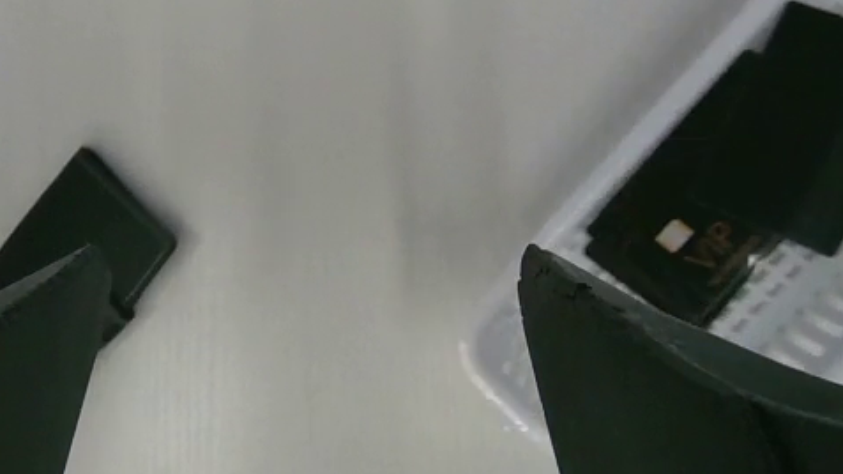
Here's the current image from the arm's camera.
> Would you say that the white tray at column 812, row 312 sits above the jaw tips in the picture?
no
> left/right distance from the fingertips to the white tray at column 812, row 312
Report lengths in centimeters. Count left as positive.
-19
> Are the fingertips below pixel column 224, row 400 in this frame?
no
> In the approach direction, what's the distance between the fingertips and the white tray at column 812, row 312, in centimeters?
5
